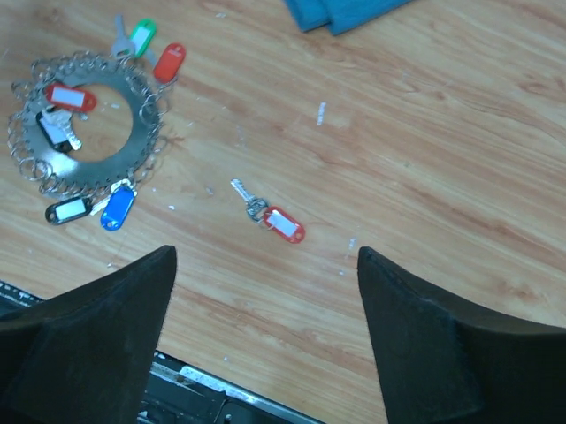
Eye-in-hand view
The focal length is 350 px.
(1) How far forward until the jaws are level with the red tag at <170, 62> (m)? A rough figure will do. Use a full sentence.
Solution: Along the tool axis, the red tag at <170, 62> sits beyond the tool tip by 0.28 meters.
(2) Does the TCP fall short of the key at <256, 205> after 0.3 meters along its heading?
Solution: no
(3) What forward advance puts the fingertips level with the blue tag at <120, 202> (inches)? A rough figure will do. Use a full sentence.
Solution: The along-axis distance from the fingertips to the blue tag at <120, 202> works out to 6 inches.
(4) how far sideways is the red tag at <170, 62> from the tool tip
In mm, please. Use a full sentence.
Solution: The lateral shift required before the jaws line up with the red tag at <170, 62> is 112 millimeters to the left.
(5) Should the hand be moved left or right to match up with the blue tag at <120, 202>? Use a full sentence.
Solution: To reach the blue tag at <120, 202>, the hand has to go left.
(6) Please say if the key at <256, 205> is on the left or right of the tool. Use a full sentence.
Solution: The key at <256, 205> is positioned to the gripper's left.
